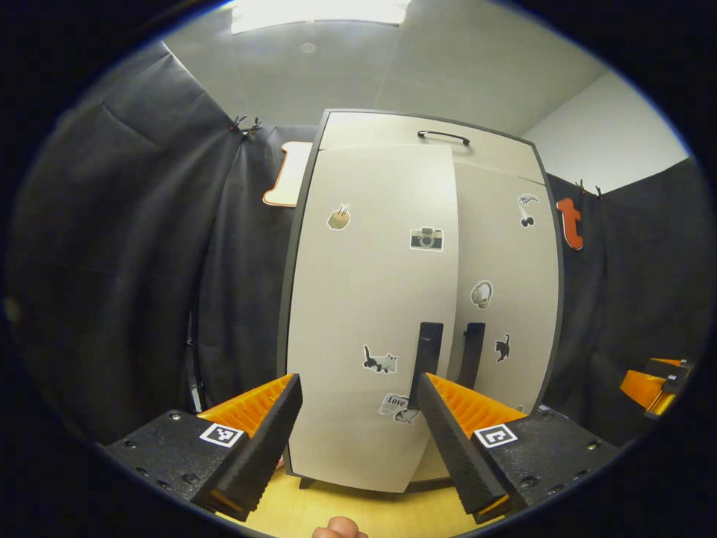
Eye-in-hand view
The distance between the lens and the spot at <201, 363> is 62.9 centimeters.
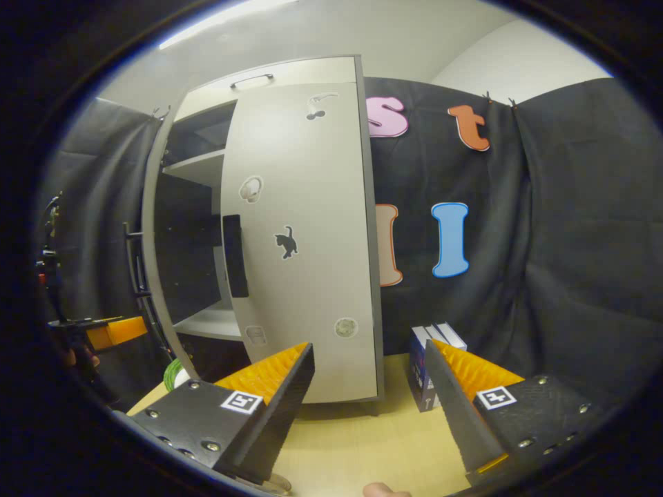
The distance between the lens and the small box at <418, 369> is 51.1 centimeters.
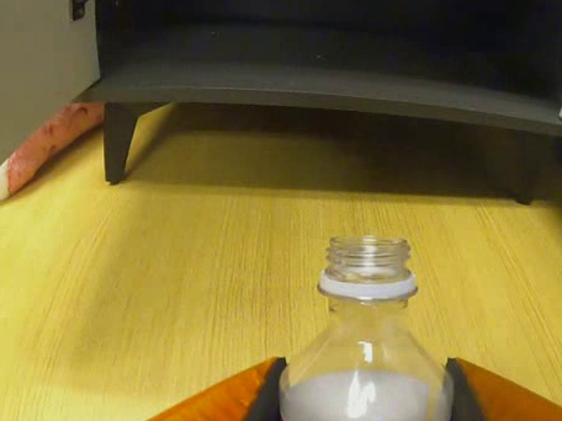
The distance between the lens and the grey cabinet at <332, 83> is 27.8 centimeters.
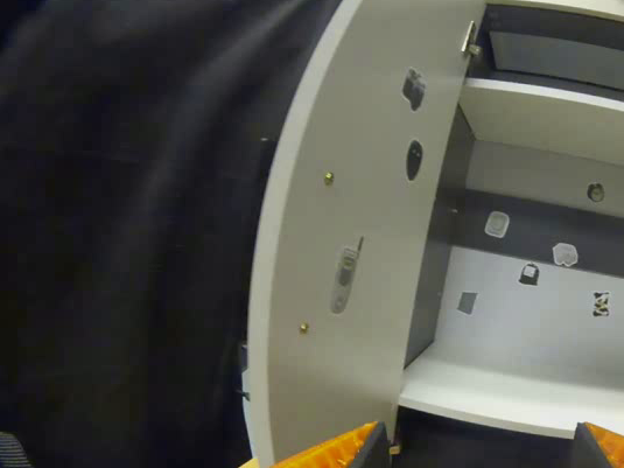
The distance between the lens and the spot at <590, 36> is 37.6 centimeters.
